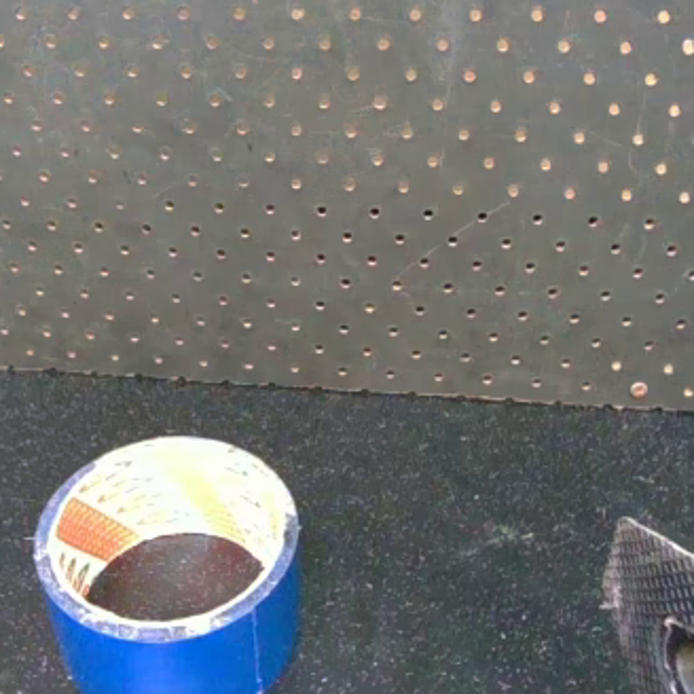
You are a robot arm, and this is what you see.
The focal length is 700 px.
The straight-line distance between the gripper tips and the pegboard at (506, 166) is 10 inches.
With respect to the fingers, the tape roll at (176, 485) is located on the left.
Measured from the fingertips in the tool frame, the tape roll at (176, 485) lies 2 inches to the left, 5 inches down and 6 inches forward.
